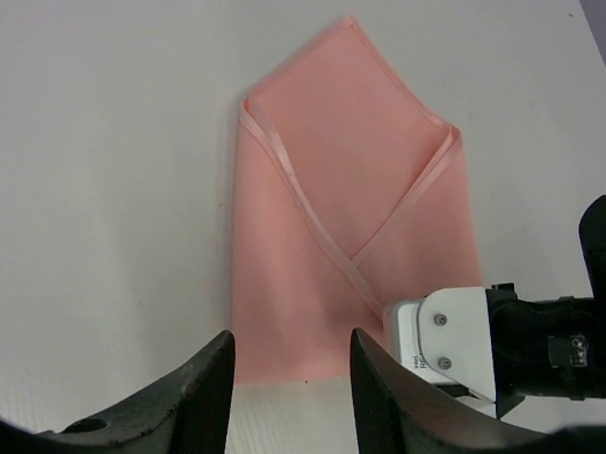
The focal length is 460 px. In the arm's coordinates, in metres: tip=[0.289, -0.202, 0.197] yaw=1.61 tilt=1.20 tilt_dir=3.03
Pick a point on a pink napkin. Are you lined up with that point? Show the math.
Pink napkin: pixel (352, 225)
Going straight down, the gripper lands at: (189, 380)
Error right in the picture ~ 0.131 m
Error up in the picture ~ 0.136 m
Picture right, in the arm's axes = (cos(yaw), sin(yaw)) = (cos(1.61), sin(1.61)) = (-0.039, 0.999)
Picture up, in the arm's axes = (-sin(yaw), cos(yaw)) = (-0.999, -0.039)
Move = error right * picture right + error up * picture up = 0.131 * (-0.039, 0.999) + 0.136 * (-0.999, -0.039) = (-0.141, 0.126) m
Goal = tip + move = (0.289, -0.202) + (-0.141, 0.126) = (0.148, -0.076) m
Distance to move = sqrt((-0.141)**2 + 0.126**2) = 0.189 m
Lined up (within 0.02 m)? 0.189 >= 0.02, so no
